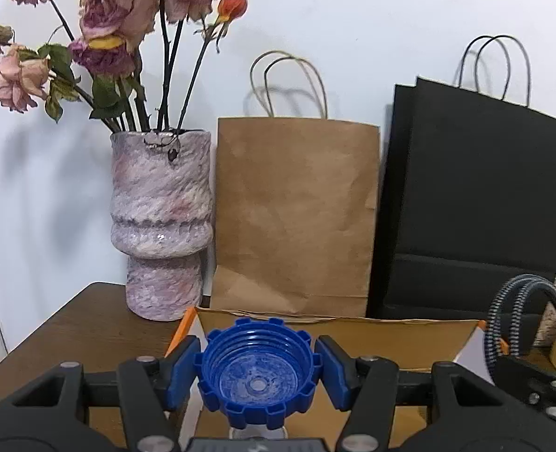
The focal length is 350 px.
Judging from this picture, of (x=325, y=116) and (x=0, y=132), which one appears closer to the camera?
(x=325, y=116)

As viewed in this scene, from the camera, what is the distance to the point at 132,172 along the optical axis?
14.37 inches

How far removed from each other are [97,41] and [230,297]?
1.141 ft

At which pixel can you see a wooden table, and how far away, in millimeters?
(83, 328), 388 millimeters

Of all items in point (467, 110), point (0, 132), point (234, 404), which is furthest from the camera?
point (0, 132)

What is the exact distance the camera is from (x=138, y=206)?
37.4 cm

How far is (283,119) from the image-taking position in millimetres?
417

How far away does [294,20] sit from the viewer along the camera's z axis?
0.42m

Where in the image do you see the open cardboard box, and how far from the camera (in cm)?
(401, 333), 35.0 cm

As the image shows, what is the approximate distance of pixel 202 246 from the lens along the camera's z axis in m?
0.42

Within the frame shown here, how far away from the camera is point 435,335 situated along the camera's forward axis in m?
0.35

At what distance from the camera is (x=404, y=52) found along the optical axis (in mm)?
424

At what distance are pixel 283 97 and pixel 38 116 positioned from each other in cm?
42.6

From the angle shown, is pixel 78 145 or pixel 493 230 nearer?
pixel 493 230

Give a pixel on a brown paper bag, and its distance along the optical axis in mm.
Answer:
(293, 216), 427 mm

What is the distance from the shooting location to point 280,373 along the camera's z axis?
0.14 meters

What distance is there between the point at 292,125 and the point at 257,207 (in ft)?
0.36

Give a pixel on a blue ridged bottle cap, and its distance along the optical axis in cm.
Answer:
(256, 377), 13.5 cm

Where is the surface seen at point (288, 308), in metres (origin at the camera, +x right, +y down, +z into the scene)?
(0.014, 0.104, 0.438)

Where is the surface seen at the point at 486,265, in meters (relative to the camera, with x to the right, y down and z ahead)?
(0.257, 0.042, 0.373)

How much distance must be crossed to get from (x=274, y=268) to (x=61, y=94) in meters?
0.34
